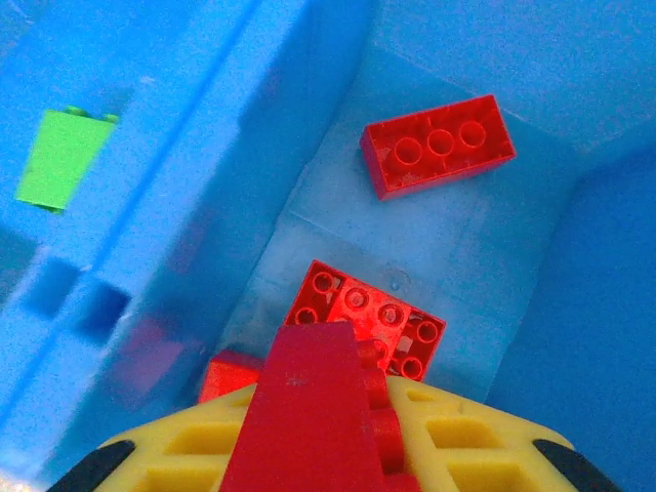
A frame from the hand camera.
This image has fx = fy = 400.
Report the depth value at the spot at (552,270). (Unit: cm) 18.9 centimetres.
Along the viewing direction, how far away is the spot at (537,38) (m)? I'd say 0.162 metres.
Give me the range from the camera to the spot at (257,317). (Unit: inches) About 7.3 inches.
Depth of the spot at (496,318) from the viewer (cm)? 19.4 centimetres or so.
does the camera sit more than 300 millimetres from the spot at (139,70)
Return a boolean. false
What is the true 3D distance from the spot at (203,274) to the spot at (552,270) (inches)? Looks like 6.4 inches.
